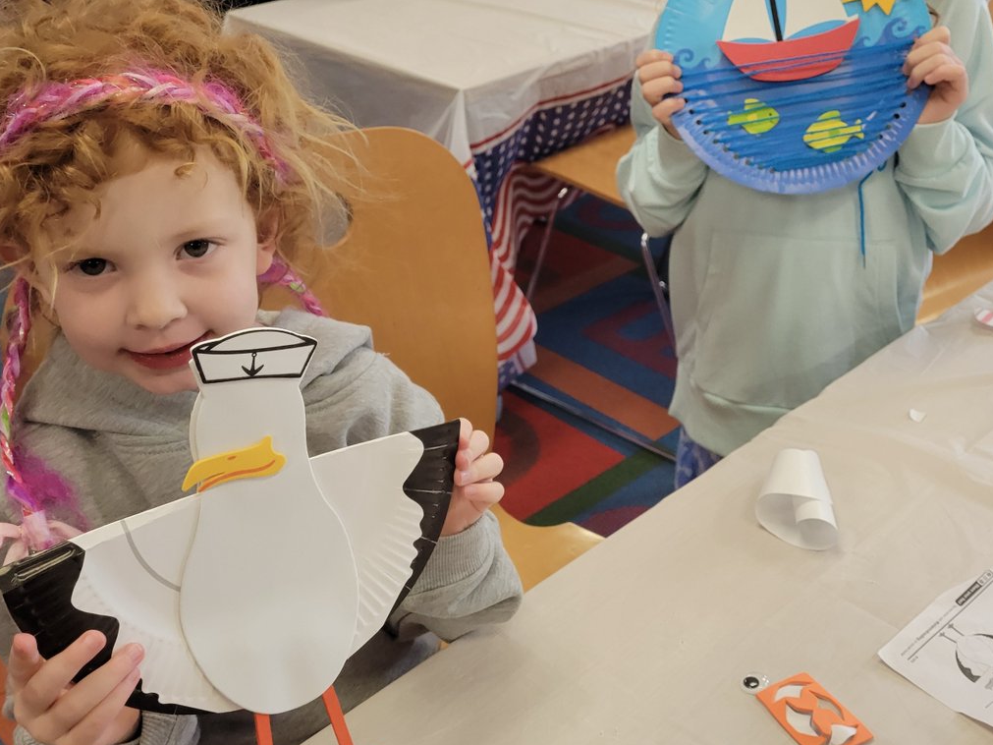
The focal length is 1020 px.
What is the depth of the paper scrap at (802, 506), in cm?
77.0
